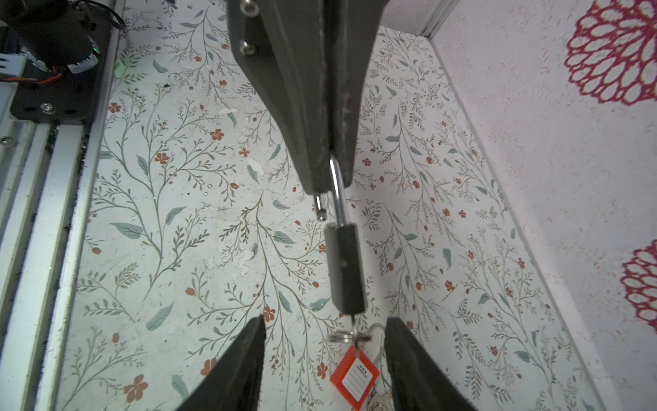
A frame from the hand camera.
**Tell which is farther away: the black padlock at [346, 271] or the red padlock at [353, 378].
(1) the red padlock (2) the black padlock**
(1) the red padlock

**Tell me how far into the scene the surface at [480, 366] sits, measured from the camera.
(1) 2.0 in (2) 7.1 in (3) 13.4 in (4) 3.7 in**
(3) 13.4 in

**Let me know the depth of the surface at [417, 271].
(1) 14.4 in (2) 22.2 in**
(1) 14.4 in

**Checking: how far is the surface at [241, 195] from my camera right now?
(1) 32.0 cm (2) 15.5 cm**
(1) 32.0 cm

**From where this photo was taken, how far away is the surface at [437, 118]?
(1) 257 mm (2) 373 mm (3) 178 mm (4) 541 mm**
(4) 541 mm

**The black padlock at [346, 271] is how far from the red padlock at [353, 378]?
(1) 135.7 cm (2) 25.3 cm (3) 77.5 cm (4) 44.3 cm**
(2) 25.3 cm

